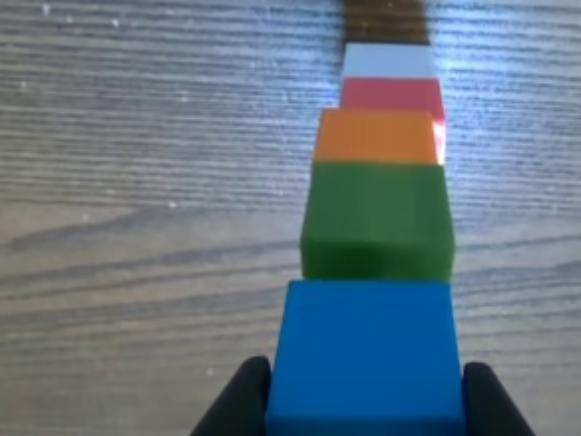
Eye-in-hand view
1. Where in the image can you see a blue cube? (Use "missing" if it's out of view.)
x=363, y=399
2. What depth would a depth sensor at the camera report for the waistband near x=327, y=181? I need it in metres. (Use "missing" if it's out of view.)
missing
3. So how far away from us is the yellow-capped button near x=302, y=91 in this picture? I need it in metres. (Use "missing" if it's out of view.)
missing
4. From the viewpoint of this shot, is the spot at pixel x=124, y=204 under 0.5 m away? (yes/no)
Yes.
